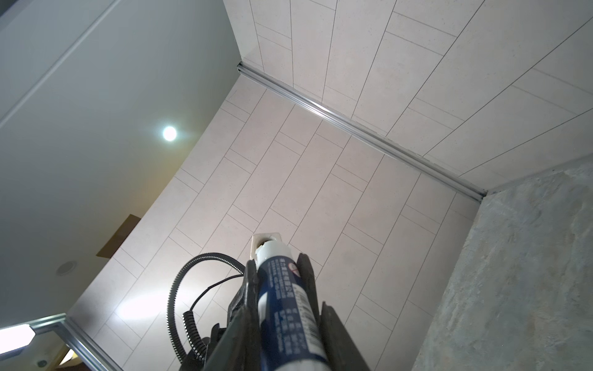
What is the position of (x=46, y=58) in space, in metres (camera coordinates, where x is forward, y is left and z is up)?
(1.107, 1.269, 0.712)

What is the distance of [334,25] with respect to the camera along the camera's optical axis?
0.507 meters

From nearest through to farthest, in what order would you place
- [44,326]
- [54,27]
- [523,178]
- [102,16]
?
[523,178], [44,326], [54,27], [102,16]

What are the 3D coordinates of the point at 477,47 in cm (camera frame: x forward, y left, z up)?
(38.9, -35.7, 26.8)

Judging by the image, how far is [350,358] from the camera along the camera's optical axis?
0.209ft

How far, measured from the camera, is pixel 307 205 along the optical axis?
723mm

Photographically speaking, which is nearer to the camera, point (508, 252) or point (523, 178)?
point (508, 252)

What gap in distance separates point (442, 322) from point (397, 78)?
578 millimetres

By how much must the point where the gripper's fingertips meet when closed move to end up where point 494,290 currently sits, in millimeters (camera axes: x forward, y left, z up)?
(336, -436, -124)

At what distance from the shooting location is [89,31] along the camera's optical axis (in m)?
1.189

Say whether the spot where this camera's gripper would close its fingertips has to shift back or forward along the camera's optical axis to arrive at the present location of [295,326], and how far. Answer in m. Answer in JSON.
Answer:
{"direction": "back", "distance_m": 0.019}

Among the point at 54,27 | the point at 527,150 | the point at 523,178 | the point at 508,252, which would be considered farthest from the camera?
the point at 54,27

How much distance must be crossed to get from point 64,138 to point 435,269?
2013 mm

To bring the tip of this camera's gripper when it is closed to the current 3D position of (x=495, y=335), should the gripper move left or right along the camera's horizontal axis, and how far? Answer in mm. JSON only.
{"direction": "right", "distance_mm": 390}

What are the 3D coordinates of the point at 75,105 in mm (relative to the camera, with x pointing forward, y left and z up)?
(1264, 1277, 545)

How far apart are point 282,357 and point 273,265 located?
0.044 meters

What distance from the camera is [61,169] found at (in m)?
1.330

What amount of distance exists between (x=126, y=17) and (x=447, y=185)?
1935mm

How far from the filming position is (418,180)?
0.705m

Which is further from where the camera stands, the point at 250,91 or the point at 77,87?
the point at 77,87

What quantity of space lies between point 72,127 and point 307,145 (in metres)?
1.515

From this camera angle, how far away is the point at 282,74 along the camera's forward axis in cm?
76.7

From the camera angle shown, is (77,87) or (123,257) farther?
(77,87)

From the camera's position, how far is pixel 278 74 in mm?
781

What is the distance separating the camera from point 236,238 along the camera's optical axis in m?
0.719

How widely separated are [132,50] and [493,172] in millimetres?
1991

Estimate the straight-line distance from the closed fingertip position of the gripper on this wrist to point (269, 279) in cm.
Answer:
1.7
